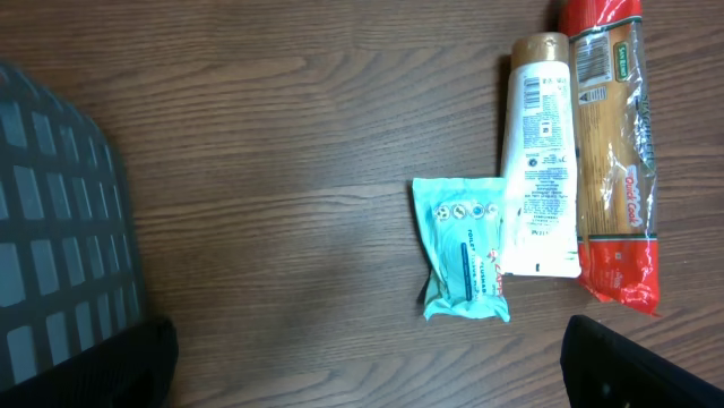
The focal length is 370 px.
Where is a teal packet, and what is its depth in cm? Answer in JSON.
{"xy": [458, 203], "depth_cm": 32.4}
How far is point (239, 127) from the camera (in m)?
0.33
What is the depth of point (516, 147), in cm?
32.6
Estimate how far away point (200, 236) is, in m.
0.32
